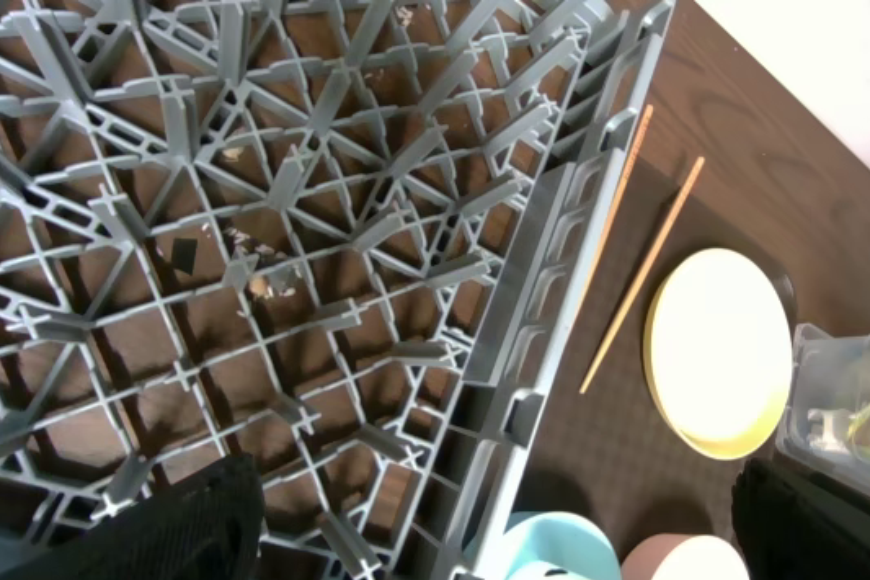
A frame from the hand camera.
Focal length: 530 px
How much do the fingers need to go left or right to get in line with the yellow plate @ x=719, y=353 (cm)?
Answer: 20.2 to the right
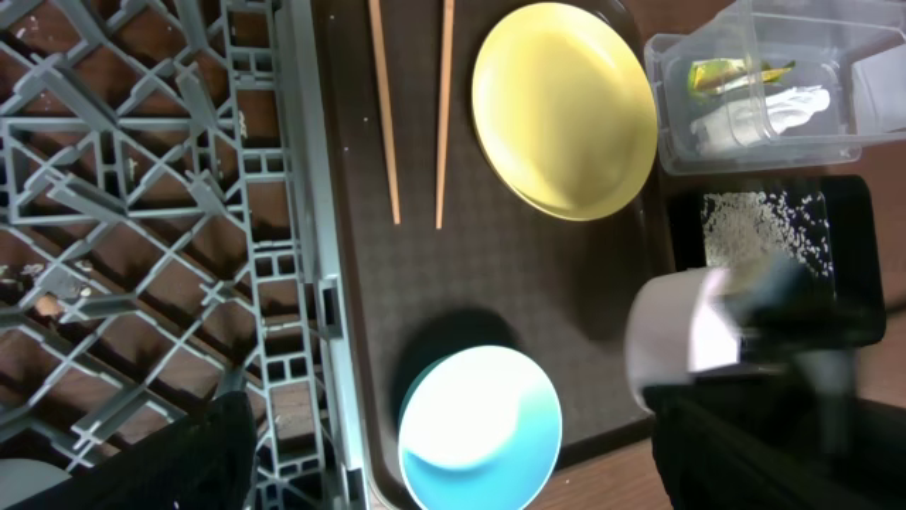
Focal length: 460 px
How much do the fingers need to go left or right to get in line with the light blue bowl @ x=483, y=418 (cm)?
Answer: 2.1 to the right
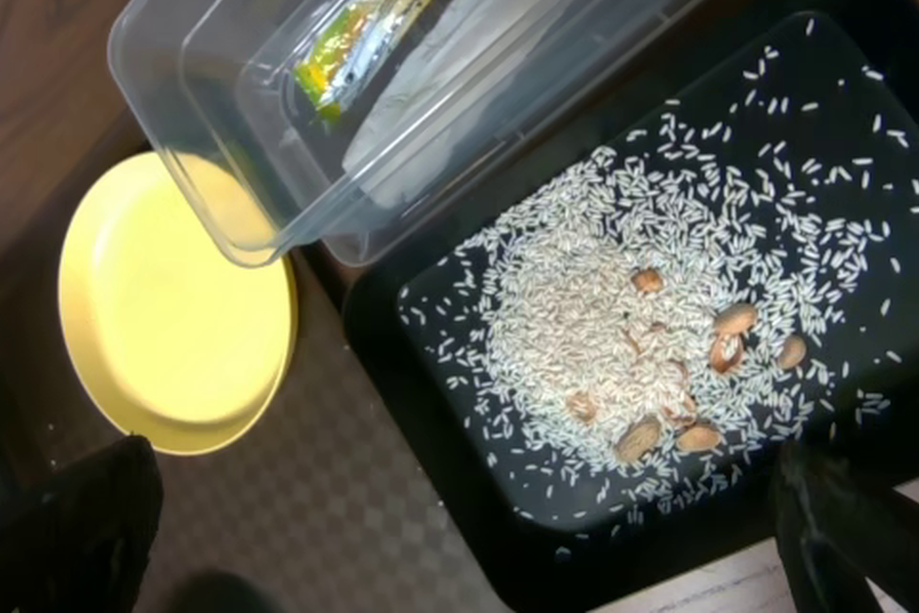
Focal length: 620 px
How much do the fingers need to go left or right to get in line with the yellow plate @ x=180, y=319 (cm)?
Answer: 17.9 to the left
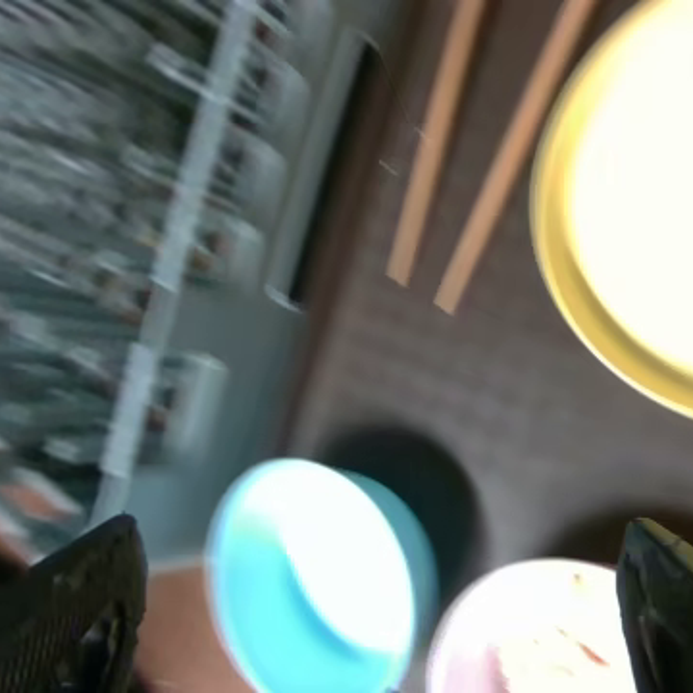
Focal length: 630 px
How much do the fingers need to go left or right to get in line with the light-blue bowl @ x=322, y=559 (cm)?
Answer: 2.9 to the left
